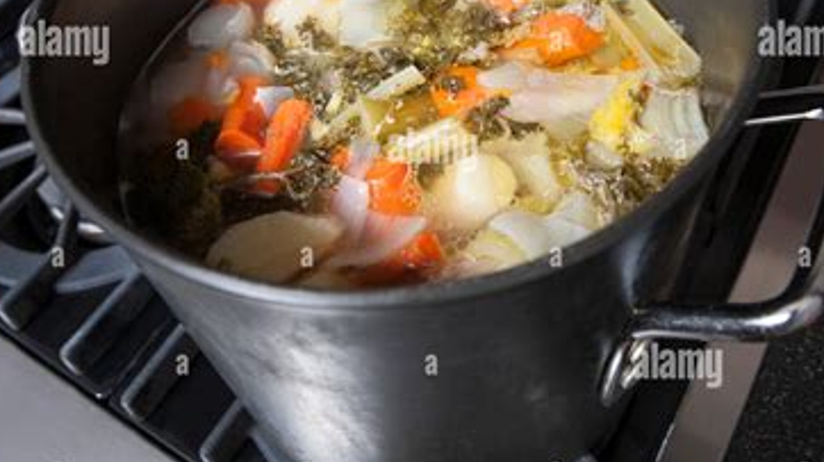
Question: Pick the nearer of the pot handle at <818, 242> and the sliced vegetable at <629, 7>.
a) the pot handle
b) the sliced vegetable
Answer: a

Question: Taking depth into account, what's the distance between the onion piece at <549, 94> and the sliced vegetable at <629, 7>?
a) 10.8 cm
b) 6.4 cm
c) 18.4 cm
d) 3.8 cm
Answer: b

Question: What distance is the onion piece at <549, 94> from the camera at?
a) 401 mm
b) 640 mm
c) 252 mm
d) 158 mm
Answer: b

